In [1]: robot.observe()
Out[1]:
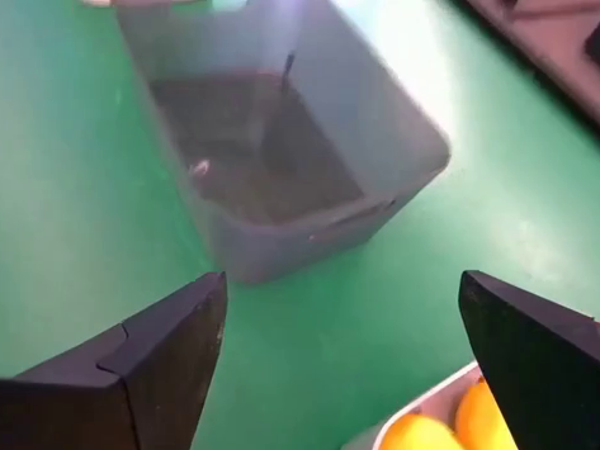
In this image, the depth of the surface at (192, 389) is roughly 8.5 cm.
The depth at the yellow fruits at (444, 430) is 17.8 cm.
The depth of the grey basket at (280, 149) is 30.7 cm.
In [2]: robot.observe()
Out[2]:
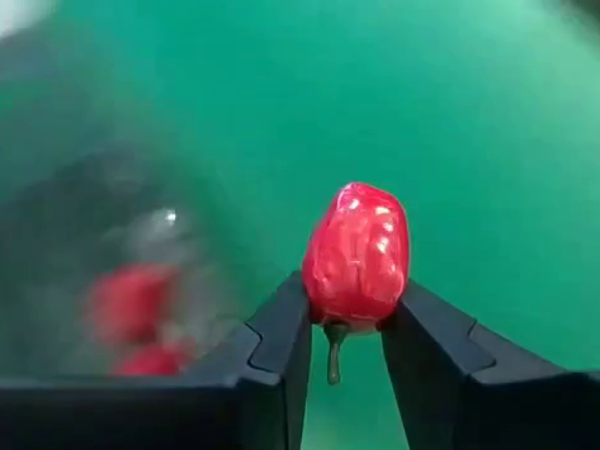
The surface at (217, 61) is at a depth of 26.1 cm.
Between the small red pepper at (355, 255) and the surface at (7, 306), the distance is 21.8 cm.
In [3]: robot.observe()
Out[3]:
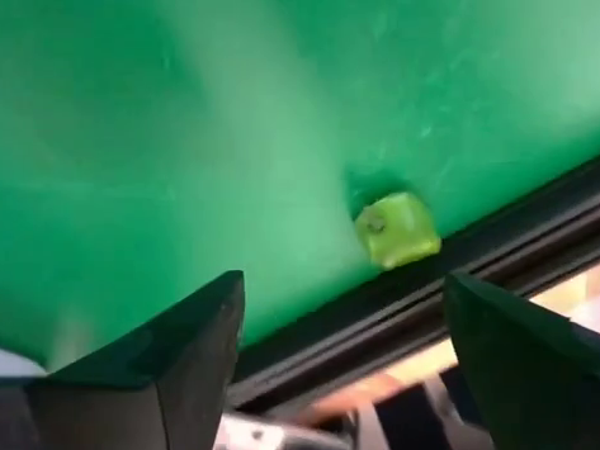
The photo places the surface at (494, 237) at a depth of 19.7 cm.
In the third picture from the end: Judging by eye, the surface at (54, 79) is 29.9 cm from the camera.
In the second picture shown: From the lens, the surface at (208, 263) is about 22.4 cm away.
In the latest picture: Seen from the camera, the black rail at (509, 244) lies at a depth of 19.6 cm.
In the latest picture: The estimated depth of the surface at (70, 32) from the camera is 10.4 cm.
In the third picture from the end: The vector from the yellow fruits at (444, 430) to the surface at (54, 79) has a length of 32.9 cm.
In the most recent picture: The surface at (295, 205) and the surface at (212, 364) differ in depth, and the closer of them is the surface at (212, 364).
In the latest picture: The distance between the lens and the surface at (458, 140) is 15.8 cm.
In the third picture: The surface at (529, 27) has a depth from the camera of 13.0 cm.
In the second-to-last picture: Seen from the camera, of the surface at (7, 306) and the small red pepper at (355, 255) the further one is the surface at (7, 306).
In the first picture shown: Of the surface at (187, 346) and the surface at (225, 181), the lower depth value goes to the surface at (187, 346).
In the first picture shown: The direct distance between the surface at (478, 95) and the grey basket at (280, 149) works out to 23.3 cm.
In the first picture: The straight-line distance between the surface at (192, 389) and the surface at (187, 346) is 1.1 cm.
